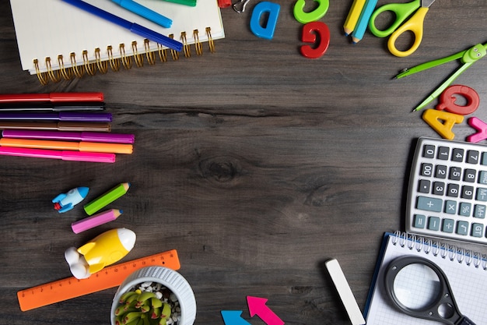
longest extent of the gold spiral binding located at 116,61: 17 cm.
the orange ruler tip-to-tip length: 16 cm.
camera depth of the orange ruler: 64 cm.
